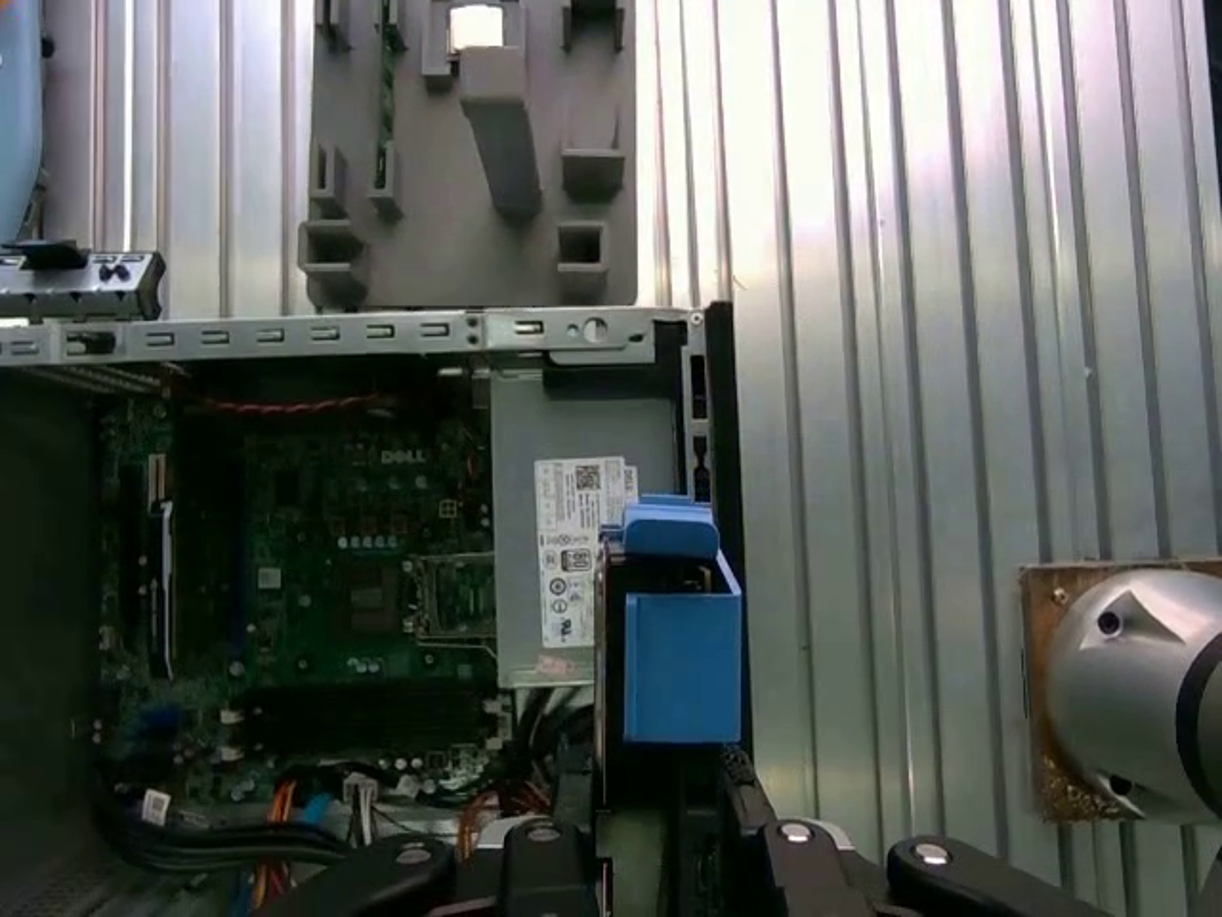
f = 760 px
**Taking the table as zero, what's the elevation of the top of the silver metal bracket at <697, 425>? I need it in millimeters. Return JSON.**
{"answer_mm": 166}

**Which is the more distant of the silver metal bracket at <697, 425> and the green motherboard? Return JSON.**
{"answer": "green motherboard"}

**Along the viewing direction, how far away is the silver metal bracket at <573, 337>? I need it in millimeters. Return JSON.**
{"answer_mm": 304}

